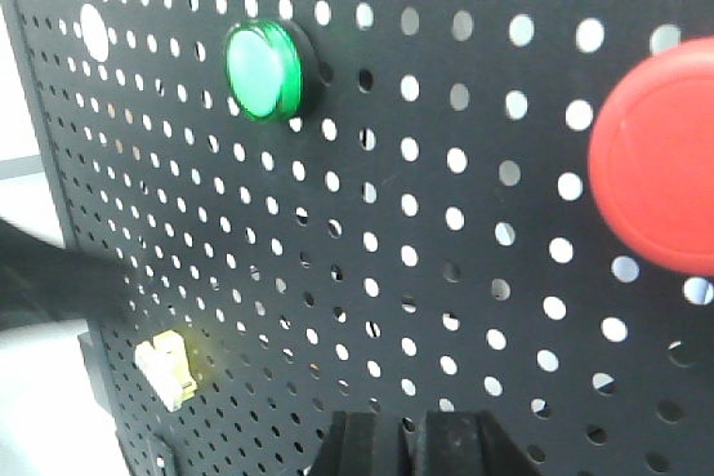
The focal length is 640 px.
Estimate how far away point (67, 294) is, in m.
0.198
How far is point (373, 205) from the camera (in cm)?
20.3
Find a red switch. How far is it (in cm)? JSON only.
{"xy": [709, 141], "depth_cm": 11.4}
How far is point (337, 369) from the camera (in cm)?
24.3
